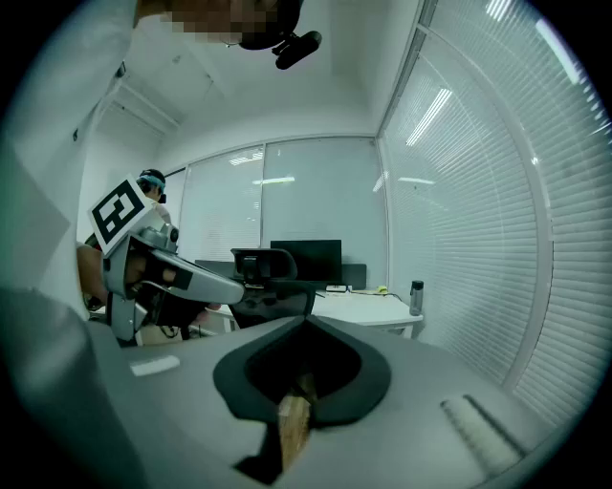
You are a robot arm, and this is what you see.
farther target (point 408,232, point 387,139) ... point 387,139
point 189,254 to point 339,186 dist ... 6.5 feet
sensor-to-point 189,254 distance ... 5.2 feet
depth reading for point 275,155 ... 4.8 feet
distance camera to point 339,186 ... 4.4 feet
